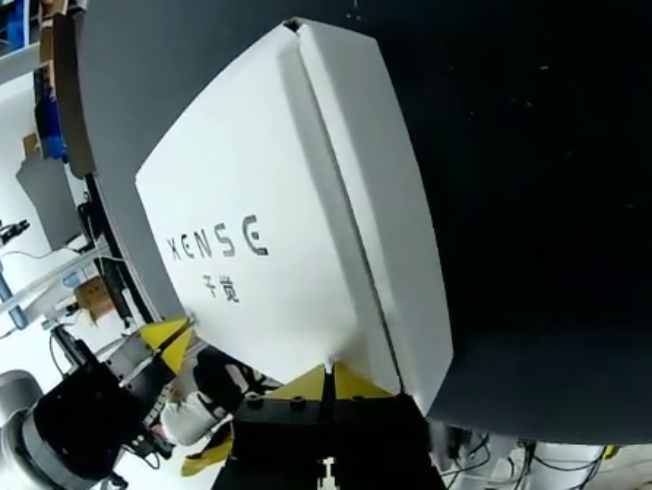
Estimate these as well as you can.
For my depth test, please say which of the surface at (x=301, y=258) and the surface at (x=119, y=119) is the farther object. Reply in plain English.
My answer is the surface at (x=119, y=119).
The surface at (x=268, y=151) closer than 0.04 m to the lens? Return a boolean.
False
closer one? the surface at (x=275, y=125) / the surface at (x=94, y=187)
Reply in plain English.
Should be the surface at (x=275, y=125).
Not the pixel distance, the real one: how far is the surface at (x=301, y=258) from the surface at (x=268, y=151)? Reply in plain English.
Roughly 0.033 m in a straight line.
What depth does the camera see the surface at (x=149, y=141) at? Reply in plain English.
Somewhere near 0.265 m.
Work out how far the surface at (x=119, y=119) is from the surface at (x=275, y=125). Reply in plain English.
I'd say 0.390 m.
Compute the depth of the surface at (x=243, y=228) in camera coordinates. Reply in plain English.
Roughly 0.108 m.
